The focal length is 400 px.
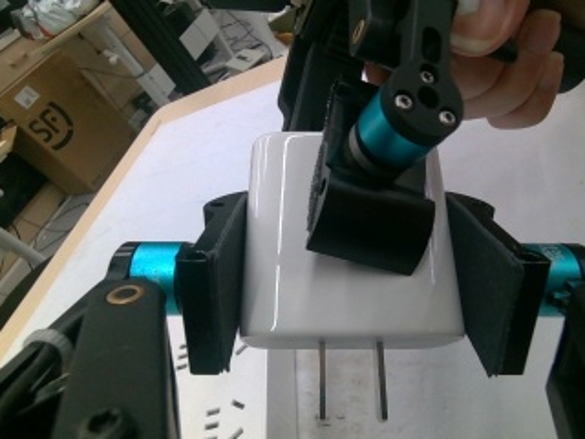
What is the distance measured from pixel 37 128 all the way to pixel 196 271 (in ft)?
8.603

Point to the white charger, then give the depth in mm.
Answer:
[287,275], 79 mm

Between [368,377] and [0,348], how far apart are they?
0.387 m

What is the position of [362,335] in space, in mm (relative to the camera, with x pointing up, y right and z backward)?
(-22, 13, -75)

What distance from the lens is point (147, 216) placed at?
1.396ft

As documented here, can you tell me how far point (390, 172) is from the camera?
88 mm

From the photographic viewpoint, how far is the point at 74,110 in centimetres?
241.1

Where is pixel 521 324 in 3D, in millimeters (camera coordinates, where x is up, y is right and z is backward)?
(-18, 39, -66)

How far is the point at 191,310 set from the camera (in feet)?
0.232

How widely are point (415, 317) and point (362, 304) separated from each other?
11 millimetres

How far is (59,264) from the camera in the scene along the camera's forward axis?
1.546 ft

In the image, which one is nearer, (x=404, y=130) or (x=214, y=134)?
(x=404, y=130)

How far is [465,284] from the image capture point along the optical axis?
0.263 feet

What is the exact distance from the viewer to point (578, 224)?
0.638 feet

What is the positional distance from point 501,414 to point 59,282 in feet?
1.382

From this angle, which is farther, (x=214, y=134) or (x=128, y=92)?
(x=128, y=92)

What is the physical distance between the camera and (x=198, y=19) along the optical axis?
101.32 inches

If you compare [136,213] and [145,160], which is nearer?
[136,213]
